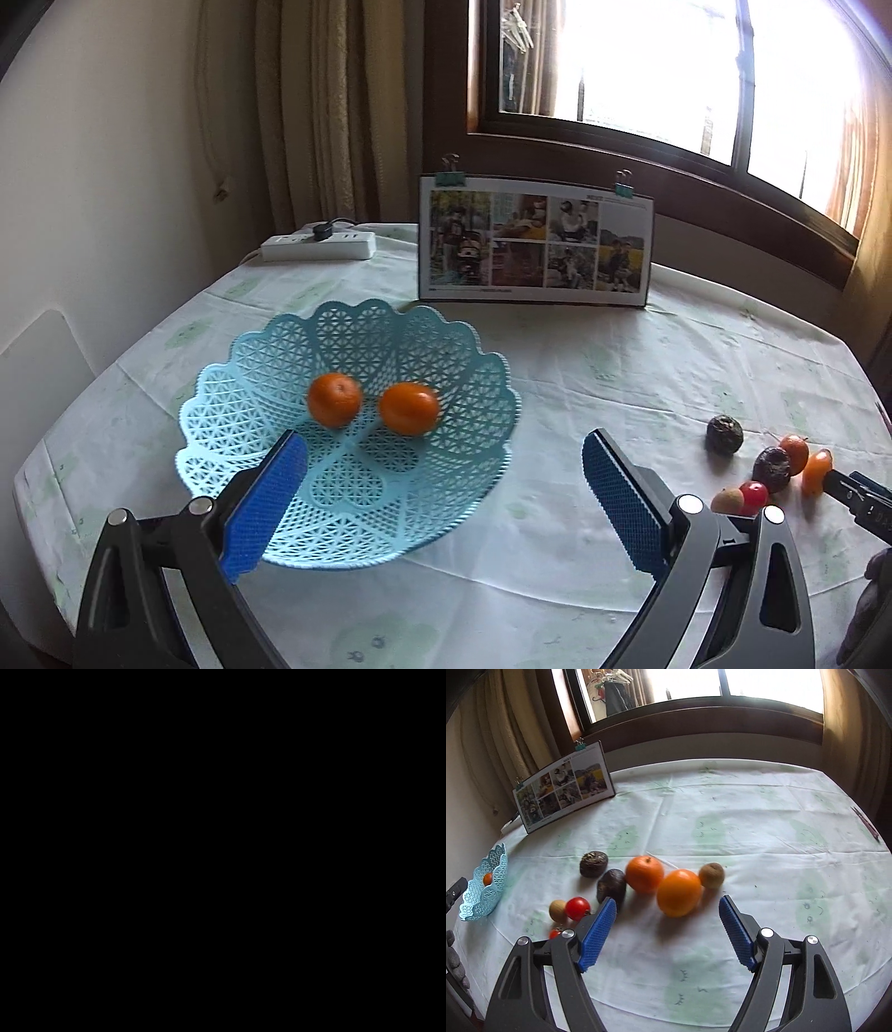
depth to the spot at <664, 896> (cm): 14
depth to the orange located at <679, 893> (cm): 14
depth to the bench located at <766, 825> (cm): 21
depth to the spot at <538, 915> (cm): 18
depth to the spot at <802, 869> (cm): 15
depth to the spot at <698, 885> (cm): 14
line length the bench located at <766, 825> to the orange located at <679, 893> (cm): 17
